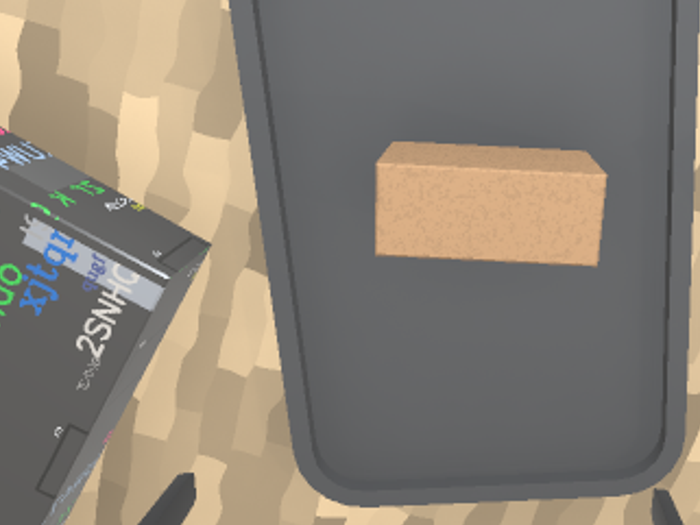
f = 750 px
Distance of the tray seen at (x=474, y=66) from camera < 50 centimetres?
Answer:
Yes.
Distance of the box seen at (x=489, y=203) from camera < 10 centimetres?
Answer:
No.
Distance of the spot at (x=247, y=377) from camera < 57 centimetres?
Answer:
Yes.
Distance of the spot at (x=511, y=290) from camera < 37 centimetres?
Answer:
Yes.
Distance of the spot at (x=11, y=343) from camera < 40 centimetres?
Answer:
Yes.
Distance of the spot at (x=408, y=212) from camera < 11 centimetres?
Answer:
No.
